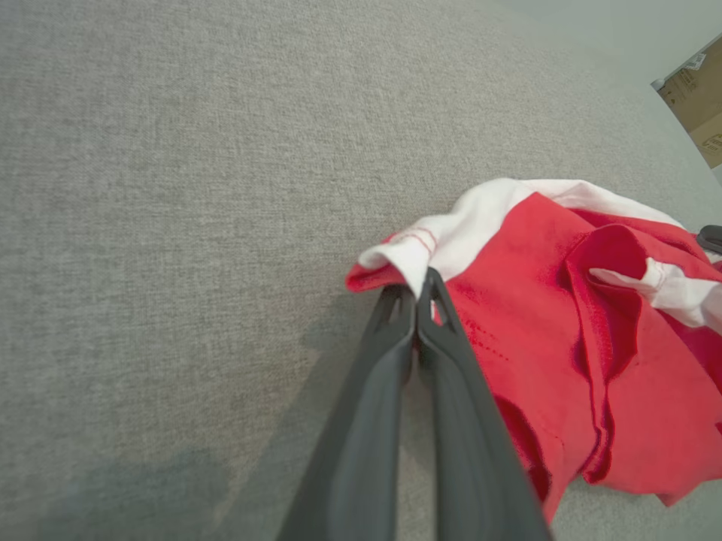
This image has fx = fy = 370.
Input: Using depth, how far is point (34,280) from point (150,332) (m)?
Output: 0.032 m
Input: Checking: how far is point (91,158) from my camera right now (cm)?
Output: 12.0 cm
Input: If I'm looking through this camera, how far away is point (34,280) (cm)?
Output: 10.4 cm
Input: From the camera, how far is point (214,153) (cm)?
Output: 13.6 cm
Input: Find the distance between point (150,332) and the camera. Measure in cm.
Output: 11.0 cm
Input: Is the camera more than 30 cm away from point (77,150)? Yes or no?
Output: No
